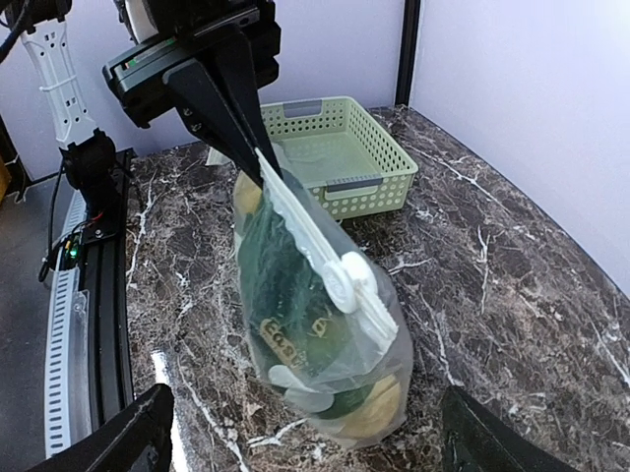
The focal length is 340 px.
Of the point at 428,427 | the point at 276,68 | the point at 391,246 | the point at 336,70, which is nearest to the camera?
the point at 276,68

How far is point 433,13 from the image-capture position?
0.653 m

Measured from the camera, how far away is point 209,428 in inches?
11.48

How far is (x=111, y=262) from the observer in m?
0.449

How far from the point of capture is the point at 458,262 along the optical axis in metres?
0.444

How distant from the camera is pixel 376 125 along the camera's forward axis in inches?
22.19

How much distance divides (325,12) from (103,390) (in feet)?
2.706

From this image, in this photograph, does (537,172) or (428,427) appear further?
(537,172)

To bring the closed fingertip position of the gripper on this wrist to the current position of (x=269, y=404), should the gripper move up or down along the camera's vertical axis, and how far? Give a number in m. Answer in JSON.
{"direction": "down", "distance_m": 0.119}

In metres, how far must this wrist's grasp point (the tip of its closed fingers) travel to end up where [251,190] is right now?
0.119

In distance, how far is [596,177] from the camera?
42.0cm

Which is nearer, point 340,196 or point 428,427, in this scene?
point 428,427

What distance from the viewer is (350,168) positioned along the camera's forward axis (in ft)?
1.983

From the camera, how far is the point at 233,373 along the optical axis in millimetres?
337

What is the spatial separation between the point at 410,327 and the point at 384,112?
1.970 feet

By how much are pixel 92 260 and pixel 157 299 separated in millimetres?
154

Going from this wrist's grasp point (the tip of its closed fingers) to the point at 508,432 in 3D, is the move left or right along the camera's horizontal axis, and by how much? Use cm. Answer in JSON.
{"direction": "right", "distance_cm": 4.9}

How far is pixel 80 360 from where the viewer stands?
0.331 meters

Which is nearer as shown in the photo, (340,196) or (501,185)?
(340,196)

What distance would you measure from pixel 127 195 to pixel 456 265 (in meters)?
0.572

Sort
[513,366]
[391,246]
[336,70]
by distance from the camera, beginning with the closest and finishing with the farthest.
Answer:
1. [513,366]
2. [391,246]
3. [336,70]

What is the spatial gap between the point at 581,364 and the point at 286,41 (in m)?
0.816

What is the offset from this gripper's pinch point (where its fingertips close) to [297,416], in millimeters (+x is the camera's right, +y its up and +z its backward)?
(-9, -127, -210)

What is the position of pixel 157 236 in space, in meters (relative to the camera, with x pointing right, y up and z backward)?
(-0.230, 0.000, -0.488)

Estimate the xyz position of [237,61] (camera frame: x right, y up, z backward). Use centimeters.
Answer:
(-3.4, 8.7, -15.0)

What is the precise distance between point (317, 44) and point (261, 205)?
0.700 m

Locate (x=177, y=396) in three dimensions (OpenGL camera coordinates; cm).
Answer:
(-13.6, -17.0, -31.4)
